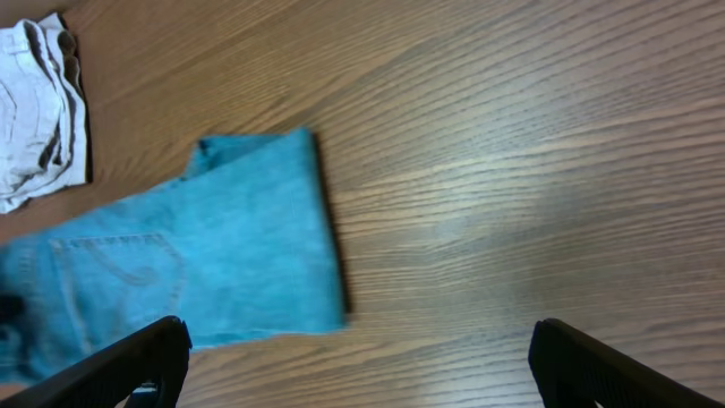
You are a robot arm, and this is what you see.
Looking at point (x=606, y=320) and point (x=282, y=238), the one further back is point (x=282, y=238).
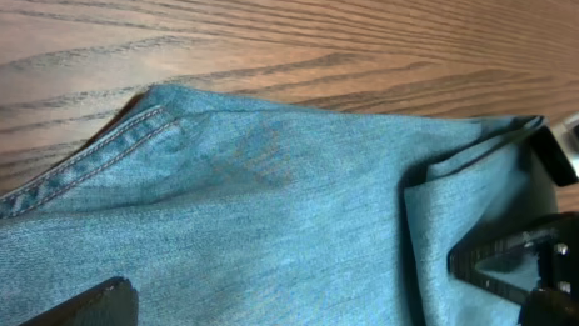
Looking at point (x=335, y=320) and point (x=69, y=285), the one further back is point (x=335, y=320).
